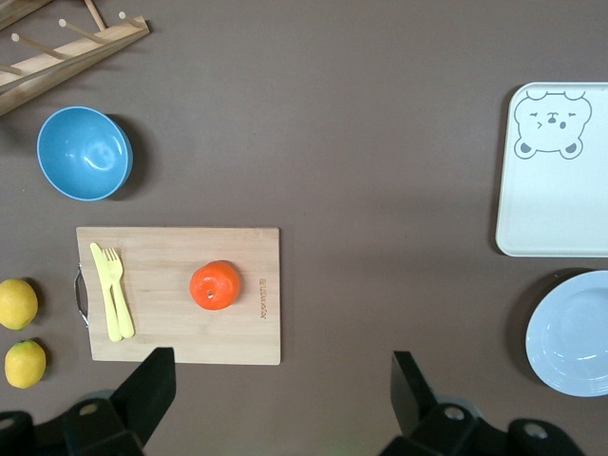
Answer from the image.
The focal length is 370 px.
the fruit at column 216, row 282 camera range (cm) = 54.3
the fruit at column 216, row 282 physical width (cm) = 7.4
